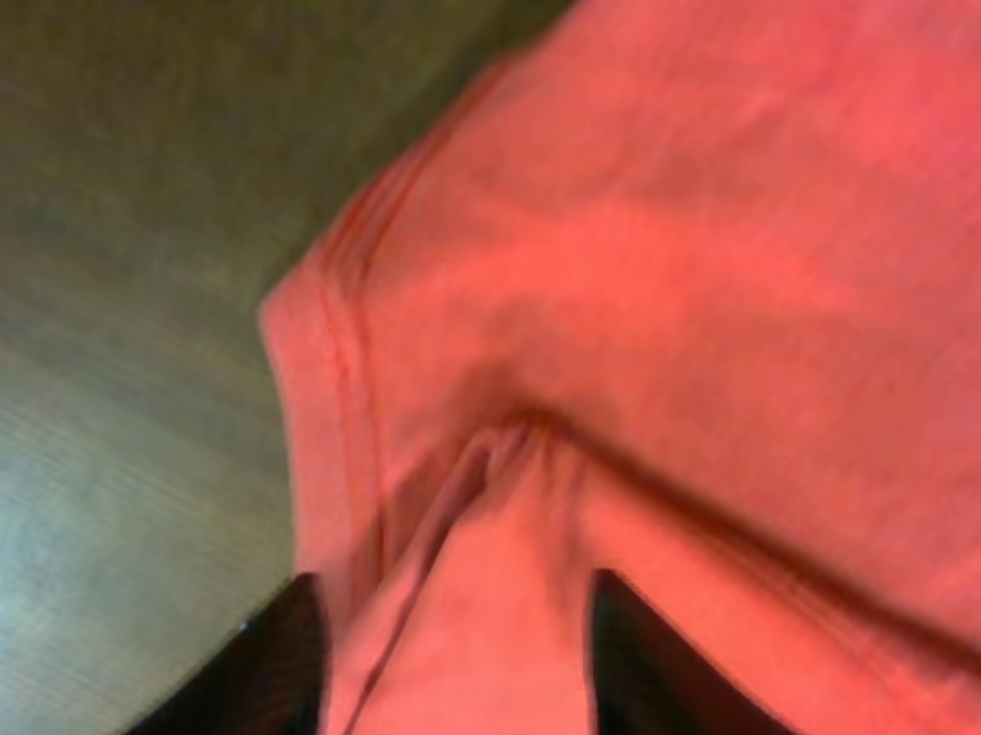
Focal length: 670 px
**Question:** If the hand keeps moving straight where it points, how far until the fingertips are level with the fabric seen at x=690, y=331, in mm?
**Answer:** Roughly 78 millimetres.

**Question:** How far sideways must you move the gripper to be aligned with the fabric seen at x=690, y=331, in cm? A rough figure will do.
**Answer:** Maybe 6 centimetres right.

